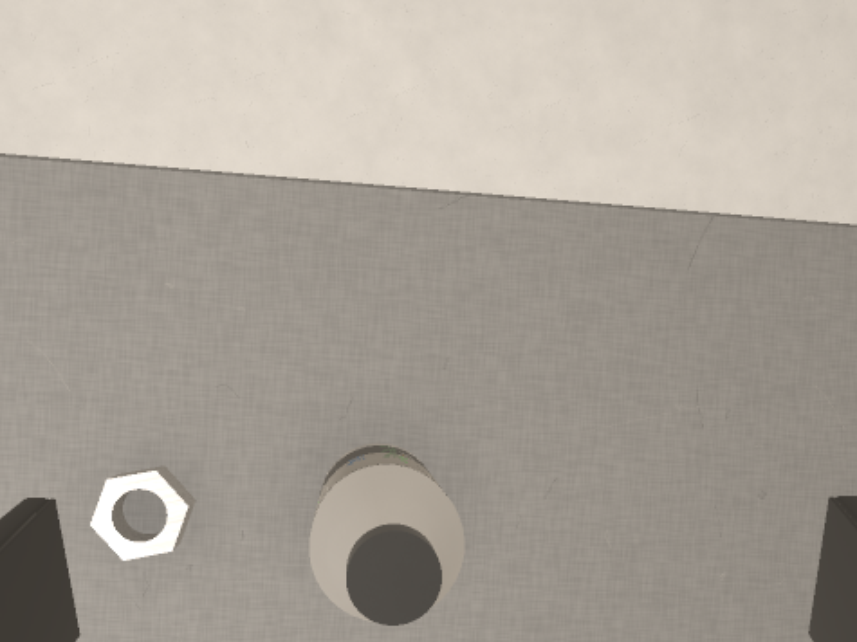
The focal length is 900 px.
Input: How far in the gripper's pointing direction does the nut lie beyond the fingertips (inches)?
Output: The axial distance from the jaws to the nut is 10 inches.
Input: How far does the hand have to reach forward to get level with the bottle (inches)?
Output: The forward offset of the bottle from the gripper's fingertips along the approach axis is 5 inches.
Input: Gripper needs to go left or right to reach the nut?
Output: To reach the nut, the hand has to go left.
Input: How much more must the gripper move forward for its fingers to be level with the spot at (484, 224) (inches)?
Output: Only counting the approach direction, the spot at (484, 224) is forward of the fingertip plane by 13 inches.
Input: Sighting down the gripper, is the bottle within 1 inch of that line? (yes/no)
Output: no
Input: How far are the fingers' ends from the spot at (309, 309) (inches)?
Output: Right now, the spot at (309, 309) is 13 inches from the gripper tips.
